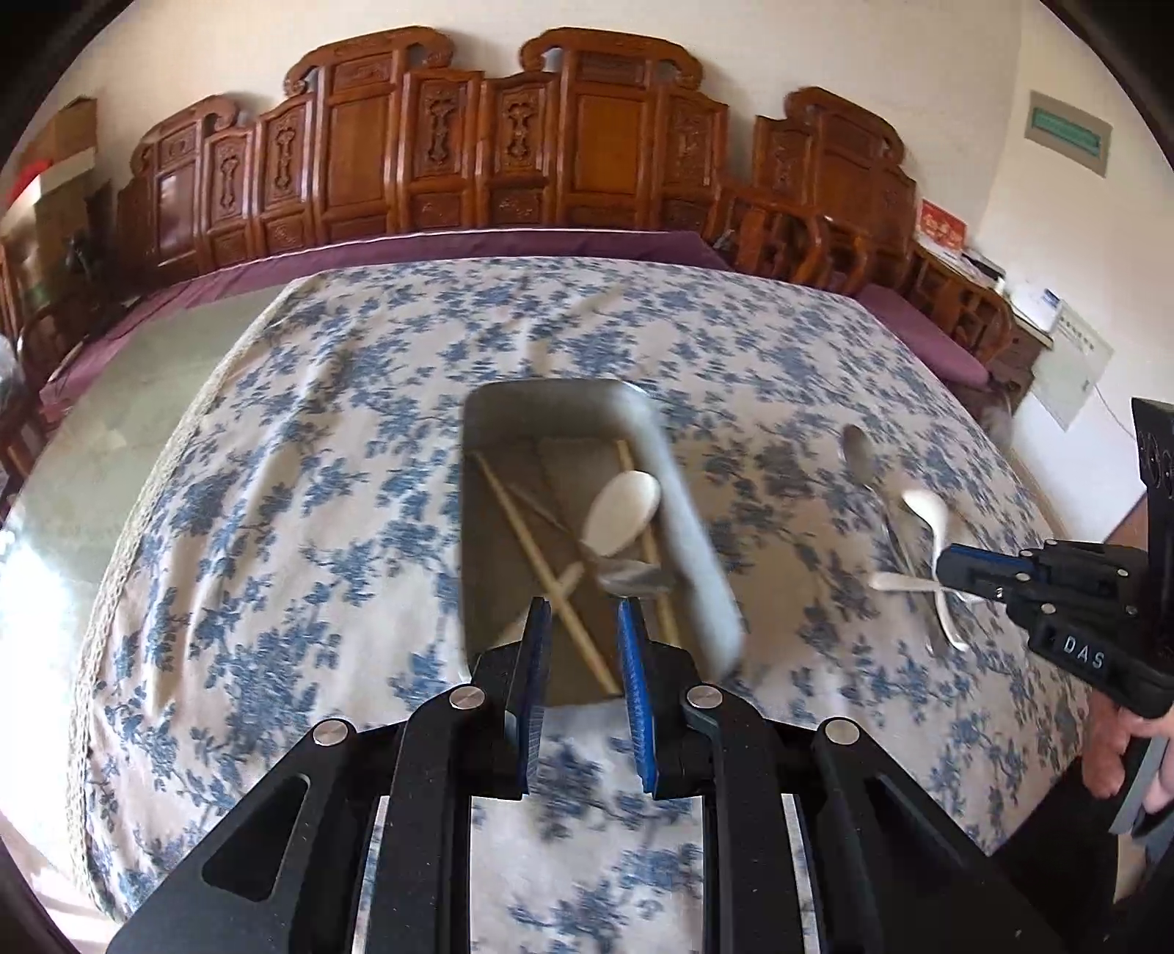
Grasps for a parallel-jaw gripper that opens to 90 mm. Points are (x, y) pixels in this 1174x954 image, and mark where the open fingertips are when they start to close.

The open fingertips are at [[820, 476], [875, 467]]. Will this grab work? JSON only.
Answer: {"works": true}

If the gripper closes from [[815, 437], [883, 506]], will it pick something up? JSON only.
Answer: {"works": true}

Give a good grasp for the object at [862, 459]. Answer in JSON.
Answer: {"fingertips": [[817, 447], [881, 495]]}

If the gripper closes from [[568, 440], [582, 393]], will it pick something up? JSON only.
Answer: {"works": true}

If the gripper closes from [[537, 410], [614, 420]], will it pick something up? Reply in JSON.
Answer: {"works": false, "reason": "too_narrow"}

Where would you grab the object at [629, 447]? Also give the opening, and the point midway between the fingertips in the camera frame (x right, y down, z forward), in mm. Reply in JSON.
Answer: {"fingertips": [[592, 471], [705, 511]], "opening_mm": 75, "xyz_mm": [39, -5, 278]}

